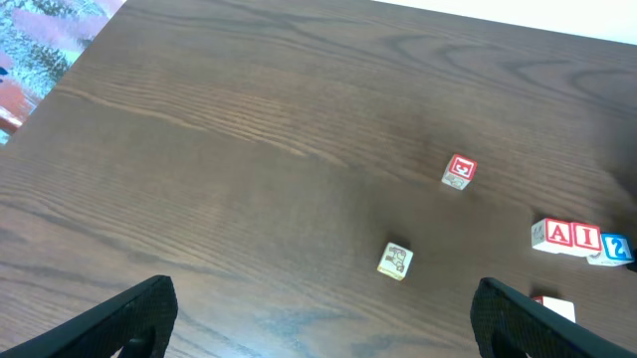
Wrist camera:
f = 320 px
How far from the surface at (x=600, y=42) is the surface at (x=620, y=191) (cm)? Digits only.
27.5
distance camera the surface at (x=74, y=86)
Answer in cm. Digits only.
53.1
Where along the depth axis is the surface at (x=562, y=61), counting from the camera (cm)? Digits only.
51.6
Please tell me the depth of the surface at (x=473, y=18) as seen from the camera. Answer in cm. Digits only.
56.4
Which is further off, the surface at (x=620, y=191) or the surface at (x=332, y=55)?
surface at (x=332, y=55)
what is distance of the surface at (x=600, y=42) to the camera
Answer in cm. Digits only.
52.9
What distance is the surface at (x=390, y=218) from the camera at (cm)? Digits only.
41.6
